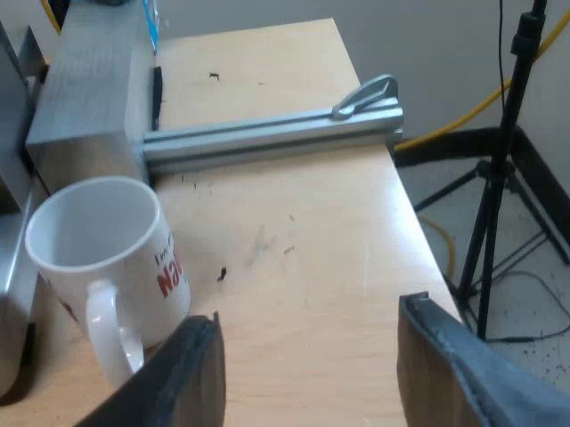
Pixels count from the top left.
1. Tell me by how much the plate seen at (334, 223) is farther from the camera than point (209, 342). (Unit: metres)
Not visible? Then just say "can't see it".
can't see it
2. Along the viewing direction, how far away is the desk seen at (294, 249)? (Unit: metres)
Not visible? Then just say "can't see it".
about 0.436 m
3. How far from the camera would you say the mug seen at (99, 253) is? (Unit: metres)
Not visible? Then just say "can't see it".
about 0.396 m
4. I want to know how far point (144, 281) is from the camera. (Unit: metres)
about 0.337 m
